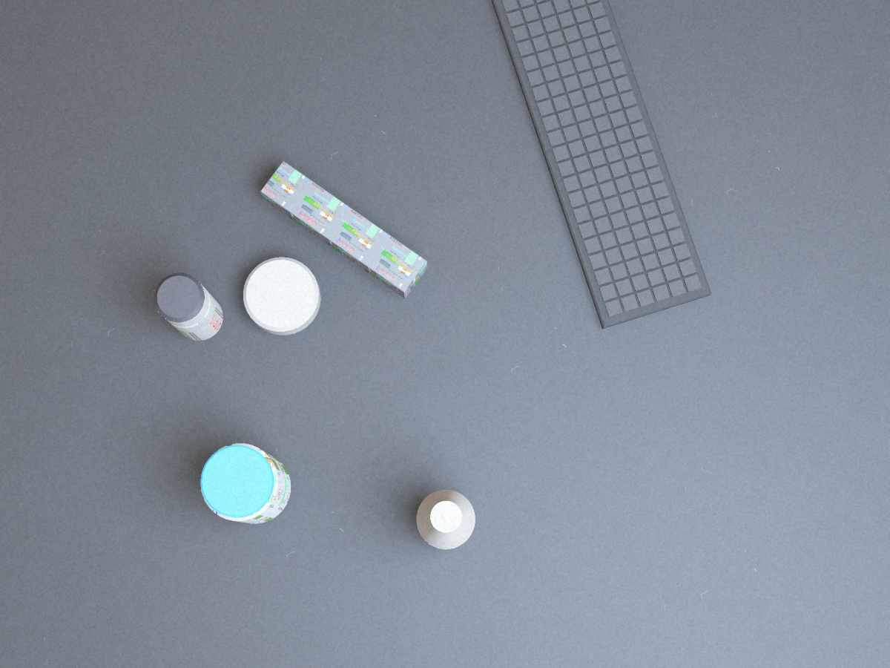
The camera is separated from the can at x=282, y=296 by one hundred fifty-five centimetres.
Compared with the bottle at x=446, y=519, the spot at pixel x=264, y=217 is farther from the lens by twenty-eight centimetres.
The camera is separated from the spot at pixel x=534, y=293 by one hundred fifty-nine centimetres.
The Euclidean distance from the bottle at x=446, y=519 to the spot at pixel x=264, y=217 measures forty-seven centimetres.
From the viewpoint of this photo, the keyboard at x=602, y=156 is one hundred sixty centimetres away.
